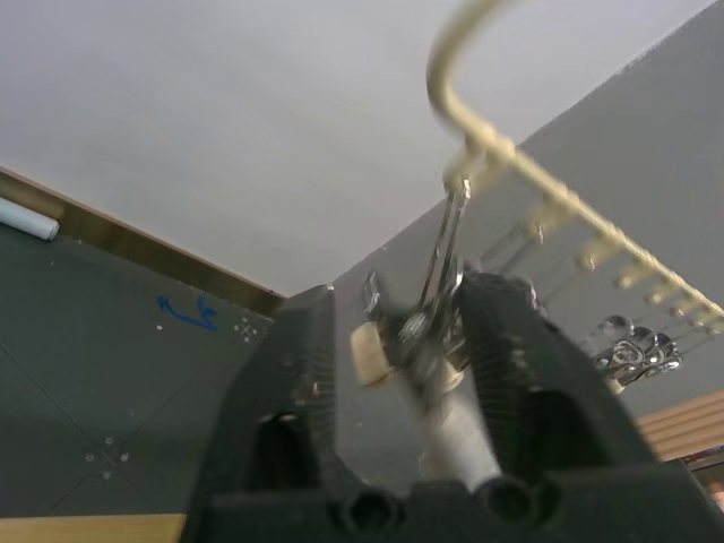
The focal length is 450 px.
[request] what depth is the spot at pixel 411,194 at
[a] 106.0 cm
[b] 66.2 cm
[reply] [a]
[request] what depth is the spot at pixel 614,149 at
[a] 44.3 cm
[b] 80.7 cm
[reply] [b]
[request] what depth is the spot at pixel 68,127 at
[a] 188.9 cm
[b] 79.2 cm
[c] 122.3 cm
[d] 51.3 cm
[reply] [b]
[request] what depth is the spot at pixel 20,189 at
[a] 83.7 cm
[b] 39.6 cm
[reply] [a]
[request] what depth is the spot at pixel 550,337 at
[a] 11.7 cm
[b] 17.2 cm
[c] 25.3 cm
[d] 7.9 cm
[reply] [d]
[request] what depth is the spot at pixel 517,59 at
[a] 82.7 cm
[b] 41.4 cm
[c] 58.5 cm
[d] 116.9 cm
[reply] [a]
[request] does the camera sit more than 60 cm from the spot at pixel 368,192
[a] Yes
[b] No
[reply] [a]
